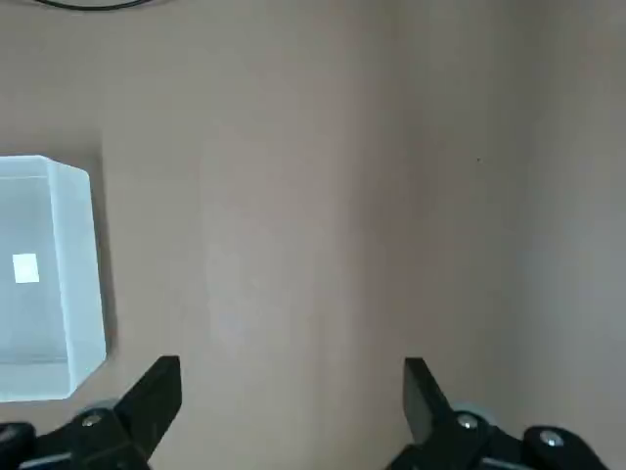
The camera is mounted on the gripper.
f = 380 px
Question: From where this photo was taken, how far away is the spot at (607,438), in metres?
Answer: 0.622m

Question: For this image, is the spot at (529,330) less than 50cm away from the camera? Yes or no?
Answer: No

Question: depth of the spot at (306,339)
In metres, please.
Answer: 0.605m

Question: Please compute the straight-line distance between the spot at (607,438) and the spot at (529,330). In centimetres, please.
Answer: 22.7cm

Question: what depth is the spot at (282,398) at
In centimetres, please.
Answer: 61.2cm

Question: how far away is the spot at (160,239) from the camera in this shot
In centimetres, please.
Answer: 58.9cm

